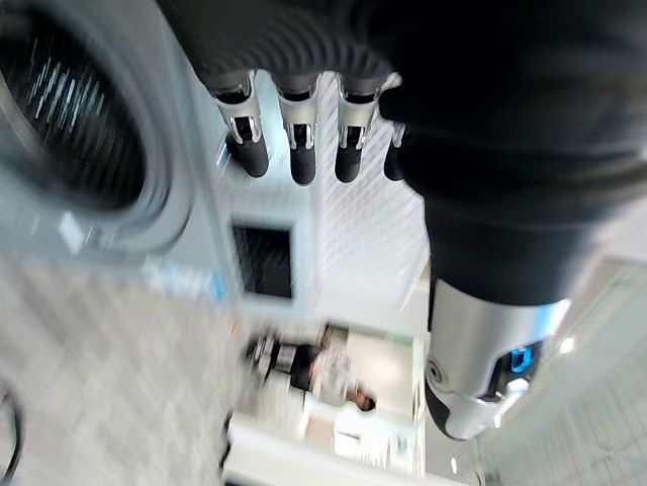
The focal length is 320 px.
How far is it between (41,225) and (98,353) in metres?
0.666

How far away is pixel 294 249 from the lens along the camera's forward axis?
42.4cm

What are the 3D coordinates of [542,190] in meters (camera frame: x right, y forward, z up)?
(0.040, 0.061, 0.013)

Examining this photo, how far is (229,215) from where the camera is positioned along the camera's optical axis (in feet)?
1.350

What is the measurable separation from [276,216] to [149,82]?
0.190m

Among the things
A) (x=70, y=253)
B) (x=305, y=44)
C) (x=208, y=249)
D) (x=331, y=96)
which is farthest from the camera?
(x=70, y=253)

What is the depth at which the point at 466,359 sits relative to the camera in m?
0.143

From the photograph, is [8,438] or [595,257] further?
[8,438]

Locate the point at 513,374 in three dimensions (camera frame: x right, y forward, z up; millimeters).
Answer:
(78, 136, -48)

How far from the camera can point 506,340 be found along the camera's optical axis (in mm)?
122

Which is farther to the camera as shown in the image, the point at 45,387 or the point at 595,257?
the point at 45,387

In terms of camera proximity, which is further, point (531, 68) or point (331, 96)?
point (331, 96)

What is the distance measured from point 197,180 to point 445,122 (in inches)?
15.24

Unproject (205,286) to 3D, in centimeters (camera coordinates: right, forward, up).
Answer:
(-20.3, 51.4, -4.0)

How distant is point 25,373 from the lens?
794 mm

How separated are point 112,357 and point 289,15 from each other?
1.276 metres

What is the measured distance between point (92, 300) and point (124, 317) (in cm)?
15.6

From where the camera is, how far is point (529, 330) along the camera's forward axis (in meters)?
0.117

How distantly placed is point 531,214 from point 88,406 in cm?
131.0

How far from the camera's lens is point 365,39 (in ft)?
0.207

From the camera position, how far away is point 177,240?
462 mm

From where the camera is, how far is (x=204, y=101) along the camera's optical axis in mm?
334

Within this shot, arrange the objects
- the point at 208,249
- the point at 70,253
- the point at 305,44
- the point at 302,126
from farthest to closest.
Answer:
the point at 70,253 > the point at 208,249 > the point at 302,126 > the point at 305,44
